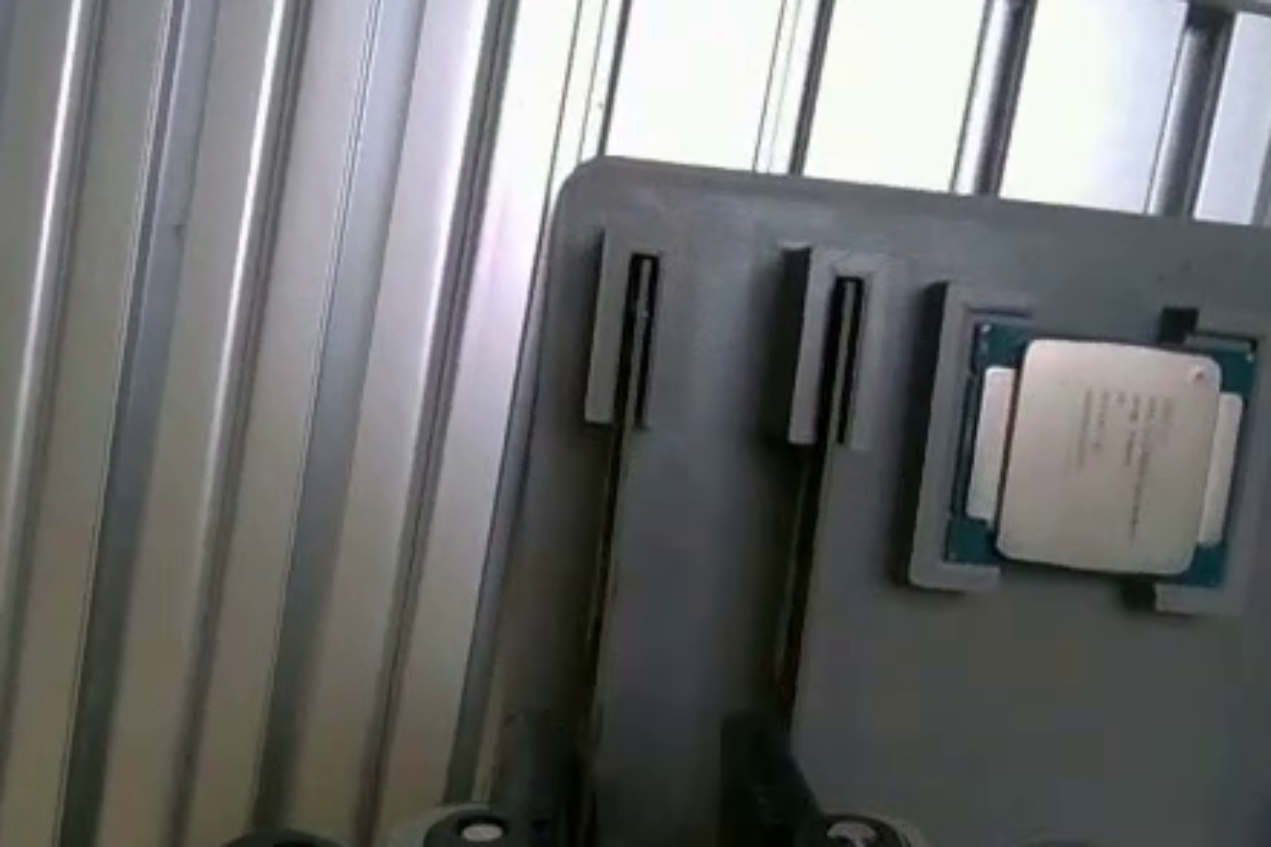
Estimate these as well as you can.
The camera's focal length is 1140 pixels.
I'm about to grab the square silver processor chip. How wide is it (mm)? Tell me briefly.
Around 38 millimeters across.
